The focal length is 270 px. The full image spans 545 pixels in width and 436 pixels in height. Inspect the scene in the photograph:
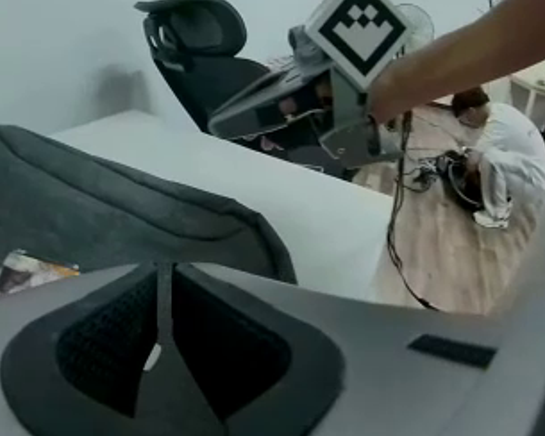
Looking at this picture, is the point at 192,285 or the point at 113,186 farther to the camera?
the point at 113,186

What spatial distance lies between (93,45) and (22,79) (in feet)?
0.793

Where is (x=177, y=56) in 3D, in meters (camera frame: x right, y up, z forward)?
(-0.195, 0.361, 0.507)

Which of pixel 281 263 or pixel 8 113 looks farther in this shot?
pixel 8 113

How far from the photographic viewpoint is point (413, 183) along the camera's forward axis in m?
2.020

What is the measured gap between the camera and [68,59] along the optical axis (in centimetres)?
48.4

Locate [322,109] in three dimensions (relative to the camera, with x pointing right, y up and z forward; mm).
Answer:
(47, 89, 230)

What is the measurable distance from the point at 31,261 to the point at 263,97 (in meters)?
0.244

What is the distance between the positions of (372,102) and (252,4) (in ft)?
4.749

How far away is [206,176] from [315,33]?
27.7 cm

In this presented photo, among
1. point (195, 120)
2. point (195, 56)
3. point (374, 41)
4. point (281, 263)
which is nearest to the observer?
point (374, 41)

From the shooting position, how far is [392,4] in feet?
0.545

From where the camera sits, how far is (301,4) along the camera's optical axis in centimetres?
186.1

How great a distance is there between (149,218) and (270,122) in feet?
0.460

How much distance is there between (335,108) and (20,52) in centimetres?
69.8

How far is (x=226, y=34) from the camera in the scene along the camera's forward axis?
0.456 metres

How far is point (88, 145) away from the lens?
16.05 inches

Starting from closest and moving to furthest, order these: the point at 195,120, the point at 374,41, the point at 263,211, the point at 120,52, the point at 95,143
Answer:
the point at 374,41
the point at 263,211
the point at 95,143
the point at 120,52
the point at 195,120

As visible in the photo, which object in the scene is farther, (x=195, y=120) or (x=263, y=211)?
(x=195, y=120)

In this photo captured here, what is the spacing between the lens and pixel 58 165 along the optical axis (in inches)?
8.84

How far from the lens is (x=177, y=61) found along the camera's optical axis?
1.684 ft

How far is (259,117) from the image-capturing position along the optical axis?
22.9 centimetres

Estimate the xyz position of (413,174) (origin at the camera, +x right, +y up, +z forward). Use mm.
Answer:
(1080, 276, 2116)
